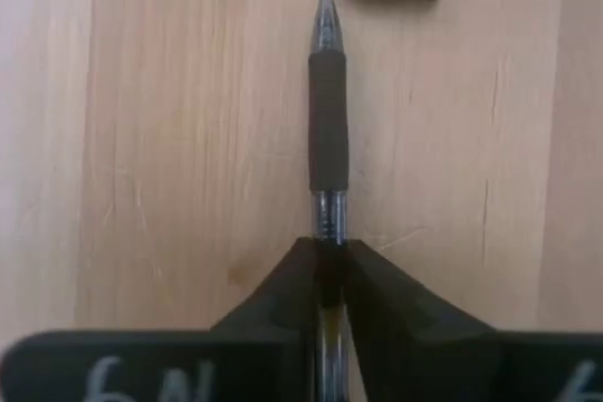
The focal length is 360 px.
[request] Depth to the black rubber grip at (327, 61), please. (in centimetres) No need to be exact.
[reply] 9 centimetres.
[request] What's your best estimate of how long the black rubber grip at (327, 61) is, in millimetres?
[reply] 34 millimetres.
